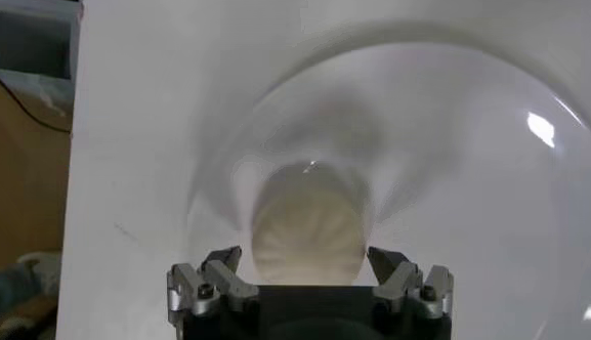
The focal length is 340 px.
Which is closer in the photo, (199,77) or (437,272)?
(437,272)

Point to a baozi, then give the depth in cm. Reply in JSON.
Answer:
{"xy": [309, 236], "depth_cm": 23.0}

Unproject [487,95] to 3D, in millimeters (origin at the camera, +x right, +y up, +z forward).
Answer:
(134, 52, 236)

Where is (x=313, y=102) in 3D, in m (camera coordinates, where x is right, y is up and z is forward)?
(0.013, 0.046, 0.233)

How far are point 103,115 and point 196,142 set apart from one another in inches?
2.85

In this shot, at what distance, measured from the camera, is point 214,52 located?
246 millimetres

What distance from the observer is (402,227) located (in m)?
0.26

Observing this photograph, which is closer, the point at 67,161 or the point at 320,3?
the point at 320,3

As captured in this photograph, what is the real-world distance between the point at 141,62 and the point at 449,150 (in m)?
0.24

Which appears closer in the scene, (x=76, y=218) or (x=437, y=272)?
(x=437, y=272)

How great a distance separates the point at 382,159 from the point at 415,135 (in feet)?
0.10

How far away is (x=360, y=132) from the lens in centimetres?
24.4

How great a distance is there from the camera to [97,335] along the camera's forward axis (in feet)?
0.86

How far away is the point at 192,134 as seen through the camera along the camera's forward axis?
0.25 metres

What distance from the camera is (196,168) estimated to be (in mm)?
253

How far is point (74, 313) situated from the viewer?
0.26 meters

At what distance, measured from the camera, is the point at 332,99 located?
235 mm

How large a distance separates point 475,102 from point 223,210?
0.639ft
